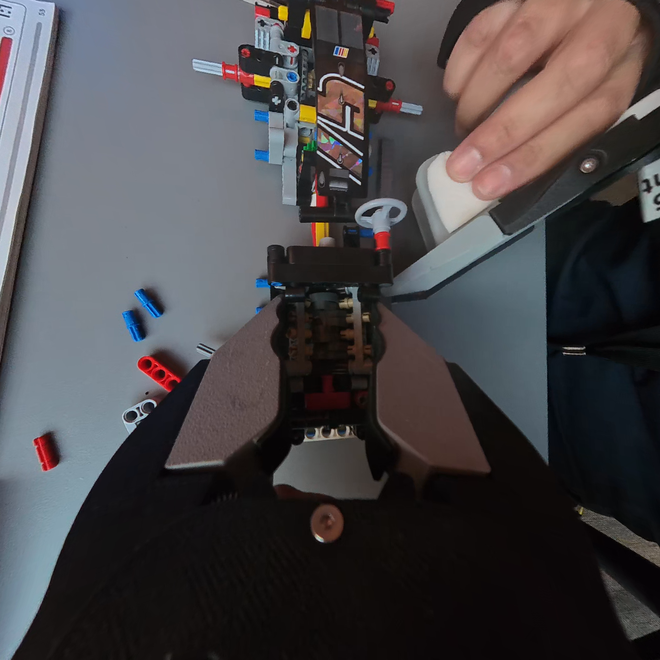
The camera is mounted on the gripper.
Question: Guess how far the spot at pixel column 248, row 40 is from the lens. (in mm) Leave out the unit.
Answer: 173

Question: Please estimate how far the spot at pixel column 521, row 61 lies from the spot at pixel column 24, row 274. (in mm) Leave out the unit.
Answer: 247

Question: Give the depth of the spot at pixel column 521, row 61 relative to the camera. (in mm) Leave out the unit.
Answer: 119

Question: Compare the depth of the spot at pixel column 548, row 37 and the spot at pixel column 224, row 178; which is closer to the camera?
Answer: spot at pixel column 548, row 37

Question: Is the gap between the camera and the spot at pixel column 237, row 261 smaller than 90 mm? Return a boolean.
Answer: false

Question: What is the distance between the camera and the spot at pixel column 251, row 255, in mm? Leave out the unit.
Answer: 160

